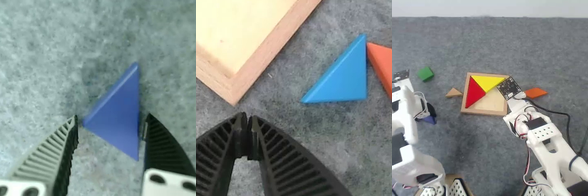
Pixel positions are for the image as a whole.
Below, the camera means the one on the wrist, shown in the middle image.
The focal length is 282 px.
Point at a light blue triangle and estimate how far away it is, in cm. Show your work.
Position in the image: (343, 81)
Edge pixels: (331, 65), (366, 97)
Span in the image = sqrt((366 - 331)**2 + (97 - 65)**2) = 47 px
Actual span ~ 2.5 cm
Depth = focal length * actual span / span in the image = 282 * 2.5 / 47 = 15.0 cm
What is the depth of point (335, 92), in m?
0.148
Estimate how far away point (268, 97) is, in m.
0.152
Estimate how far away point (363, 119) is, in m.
0.156
